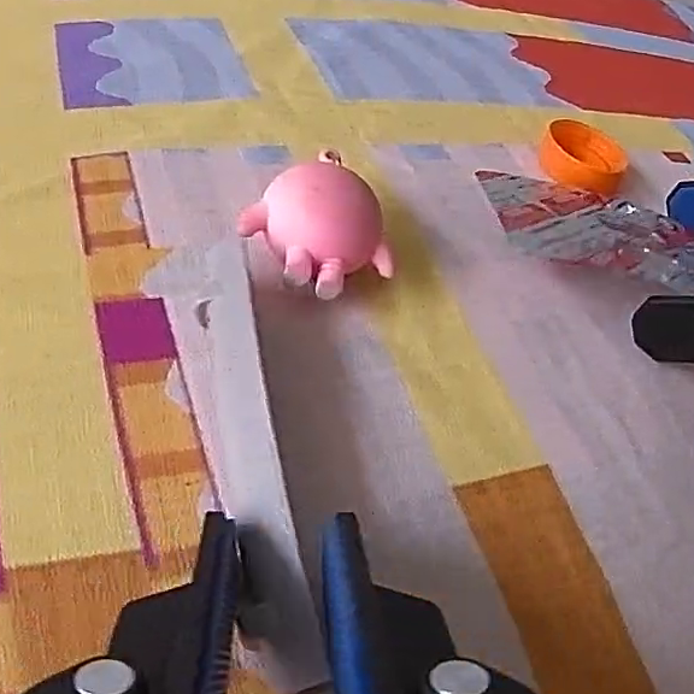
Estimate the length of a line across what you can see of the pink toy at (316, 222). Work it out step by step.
Physical size ≈ 2.8 cm
Edge pixels: (274, 179), (360, 267)
Size in the image = √((360 − 274)² + (267 − 179)²) = 123 px
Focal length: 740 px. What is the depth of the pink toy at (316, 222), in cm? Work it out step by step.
Distance = focal length × physical size ÷ size in the image = 740 × 2.8 ÷ 123 = 16.8 cm
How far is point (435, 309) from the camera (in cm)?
17.8
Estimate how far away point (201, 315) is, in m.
0.165
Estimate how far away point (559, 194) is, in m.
0.210
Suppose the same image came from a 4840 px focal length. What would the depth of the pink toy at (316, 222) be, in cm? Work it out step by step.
Distance = focal length × physical size ÷ size in the image = 4840 × 2.8 ÷ 123 = 110.2 cm
